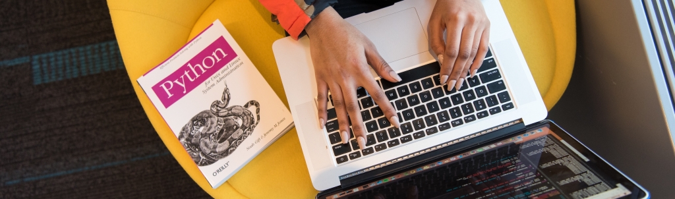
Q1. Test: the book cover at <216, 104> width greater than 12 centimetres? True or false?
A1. true

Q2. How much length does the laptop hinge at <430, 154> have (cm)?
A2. 29.3 centimetres

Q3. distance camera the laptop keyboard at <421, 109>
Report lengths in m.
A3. 0.739 metres

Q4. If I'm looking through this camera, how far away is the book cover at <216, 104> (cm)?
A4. 79.9 centimetres

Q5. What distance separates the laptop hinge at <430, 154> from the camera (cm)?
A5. 73.5 centimetres

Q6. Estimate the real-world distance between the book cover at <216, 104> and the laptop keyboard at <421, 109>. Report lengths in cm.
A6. 33.7 centimetres

